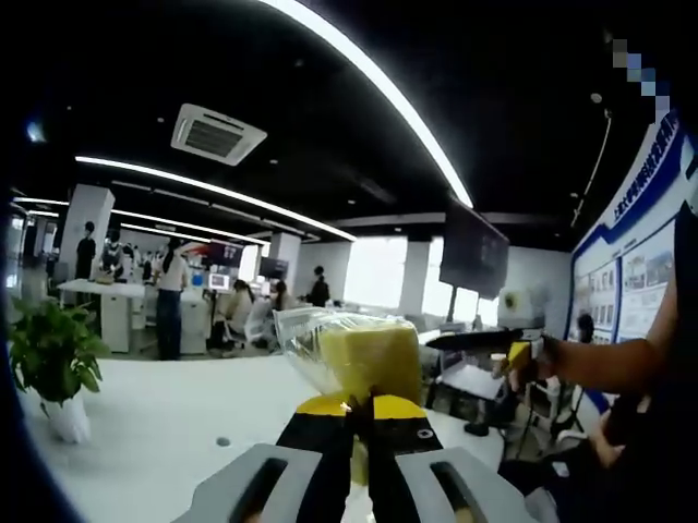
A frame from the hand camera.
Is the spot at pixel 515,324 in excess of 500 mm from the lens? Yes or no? No
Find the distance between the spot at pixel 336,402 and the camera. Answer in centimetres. 9.2
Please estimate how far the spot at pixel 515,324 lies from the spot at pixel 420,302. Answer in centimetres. 446.8
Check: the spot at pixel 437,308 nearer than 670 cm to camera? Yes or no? Yes
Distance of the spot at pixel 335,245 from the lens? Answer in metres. 5.943
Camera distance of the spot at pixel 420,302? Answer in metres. 4.647
